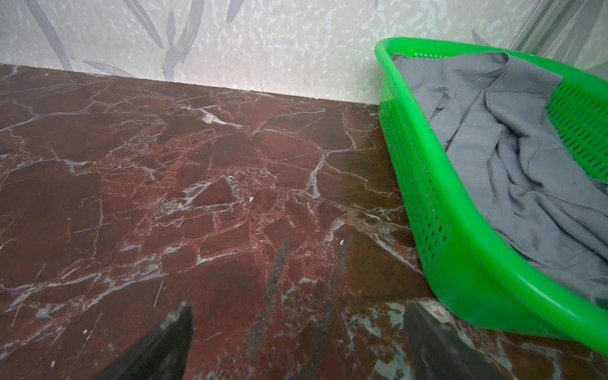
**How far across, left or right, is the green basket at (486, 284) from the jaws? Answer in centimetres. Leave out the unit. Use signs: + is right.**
10.8

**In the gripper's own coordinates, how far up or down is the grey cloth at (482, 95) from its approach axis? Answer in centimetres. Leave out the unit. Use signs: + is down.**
-6.6

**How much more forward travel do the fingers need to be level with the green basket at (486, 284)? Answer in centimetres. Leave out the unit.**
2.2

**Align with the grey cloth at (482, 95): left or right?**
right

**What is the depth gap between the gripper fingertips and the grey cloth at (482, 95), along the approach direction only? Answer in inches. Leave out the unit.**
9.9

